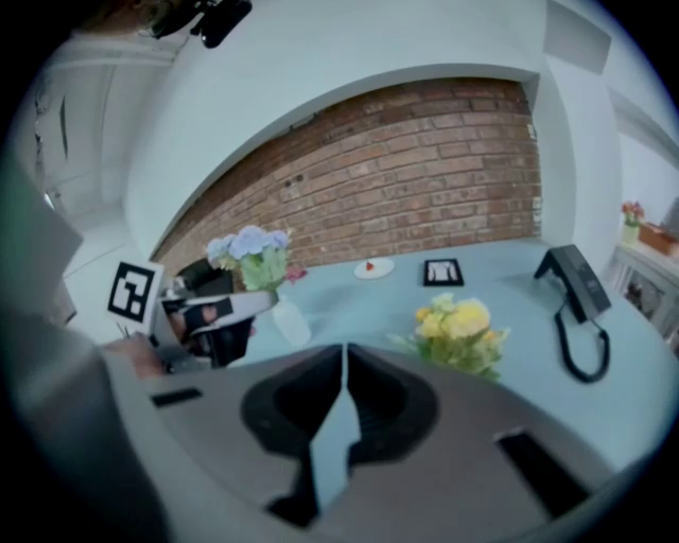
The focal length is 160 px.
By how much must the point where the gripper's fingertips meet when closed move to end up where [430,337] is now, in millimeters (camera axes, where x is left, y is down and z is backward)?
(-143, 64, -116)

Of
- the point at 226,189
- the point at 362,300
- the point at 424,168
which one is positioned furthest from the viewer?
the point at 226,189

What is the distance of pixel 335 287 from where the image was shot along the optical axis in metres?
0.57

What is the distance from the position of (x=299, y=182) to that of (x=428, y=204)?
565 millimetres

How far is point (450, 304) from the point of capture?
0.24 m

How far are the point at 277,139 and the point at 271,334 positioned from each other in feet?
2.69

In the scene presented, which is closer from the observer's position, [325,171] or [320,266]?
[325,171]

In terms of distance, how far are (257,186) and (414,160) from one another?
2.495ft

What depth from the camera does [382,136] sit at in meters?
0.50

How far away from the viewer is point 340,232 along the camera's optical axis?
724 millimetres

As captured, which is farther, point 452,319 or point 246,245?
point 246,245

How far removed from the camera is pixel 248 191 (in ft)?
2.49

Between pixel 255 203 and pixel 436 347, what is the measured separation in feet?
3.20

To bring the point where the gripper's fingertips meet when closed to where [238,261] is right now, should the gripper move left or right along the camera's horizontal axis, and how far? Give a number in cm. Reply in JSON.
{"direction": "left", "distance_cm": 21.2}

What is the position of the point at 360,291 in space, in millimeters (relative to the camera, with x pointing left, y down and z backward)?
(-51, 86, -506)

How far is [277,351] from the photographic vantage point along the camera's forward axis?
1.159ft

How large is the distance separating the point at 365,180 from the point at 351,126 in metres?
0.23

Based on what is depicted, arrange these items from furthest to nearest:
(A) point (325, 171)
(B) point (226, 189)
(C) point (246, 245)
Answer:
(B) point (226, 189), (A) point (325, 171), (C) point (246, 245)

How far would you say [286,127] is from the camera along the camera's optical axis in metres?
0.56

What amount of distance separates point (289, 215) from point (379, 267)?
0.51m

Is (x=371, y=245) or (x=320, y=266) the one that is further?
(x=320, y=266)

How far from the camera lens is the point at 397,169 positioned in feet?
1.79

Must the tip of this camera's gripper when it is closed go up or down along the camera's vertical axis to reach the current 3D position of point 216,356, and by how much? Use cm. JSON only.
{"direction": "down", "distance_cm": 5.4}

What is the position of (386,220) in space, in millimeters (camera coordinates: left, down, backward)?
(-177, -188, -642)

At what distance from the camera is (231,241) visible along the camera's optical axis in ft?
1.00

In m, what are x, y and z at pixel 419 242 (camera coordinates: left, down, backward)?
(-0.321, -0.096, -0.640)

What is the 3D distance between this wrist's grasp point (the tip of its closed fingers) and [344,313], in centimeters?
32.8
